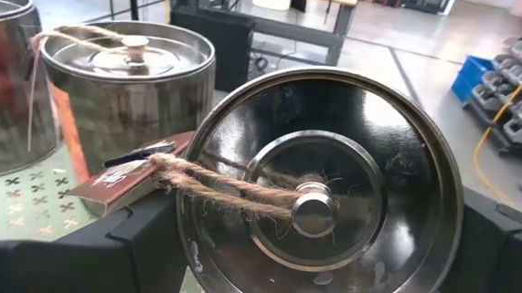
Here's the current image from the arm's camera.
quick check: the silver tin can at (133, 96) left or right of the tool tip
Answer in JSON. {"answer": "left"}
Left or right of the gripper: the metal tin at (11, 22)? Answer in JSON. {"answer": "left"}
